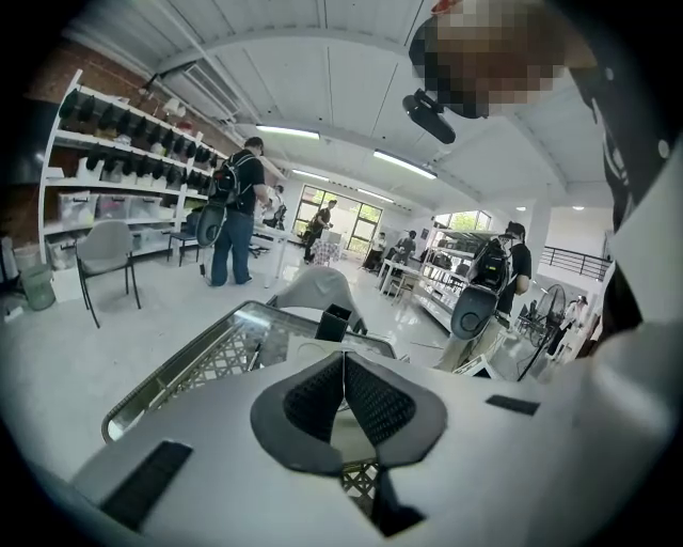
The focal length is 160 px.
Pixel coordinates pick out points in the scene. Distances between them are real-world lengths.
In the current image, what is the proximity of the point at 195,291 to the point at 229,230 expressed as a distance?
82.2cm

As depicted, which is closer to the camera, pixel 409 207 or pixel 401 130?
pixel 401 130

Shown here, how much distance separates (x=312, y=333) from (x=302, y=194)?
514.4cm

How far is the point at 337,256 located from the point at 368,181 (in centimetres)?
246.9

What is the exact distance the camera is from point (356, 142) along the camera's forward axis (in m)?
2.417

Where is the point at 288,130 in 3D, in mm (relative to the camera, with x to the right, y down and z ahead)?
(-915, -2439, 2177)

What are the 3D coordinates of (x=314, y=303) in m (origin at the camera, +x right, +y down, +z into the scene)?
(-0.165, 0.194, 0.949)

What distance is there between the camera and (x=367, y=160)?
325.3cm

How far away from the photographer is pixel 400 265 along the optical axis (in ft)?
11.227

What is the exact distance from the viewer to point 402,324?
2.360 meters

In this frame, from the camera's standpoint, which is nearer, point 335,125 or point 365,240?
point 335,125

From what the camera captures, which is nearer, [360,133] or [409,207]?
[360,133]

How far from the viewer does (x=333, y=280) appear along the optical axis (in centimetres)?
98.4

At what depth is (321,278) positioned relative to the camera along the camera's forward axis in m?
0.973

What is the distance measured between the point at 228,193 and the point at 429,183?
3.933 metres

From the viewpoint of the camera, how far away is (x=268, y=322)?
53.8cm

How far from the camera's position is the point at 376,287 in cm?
378.8
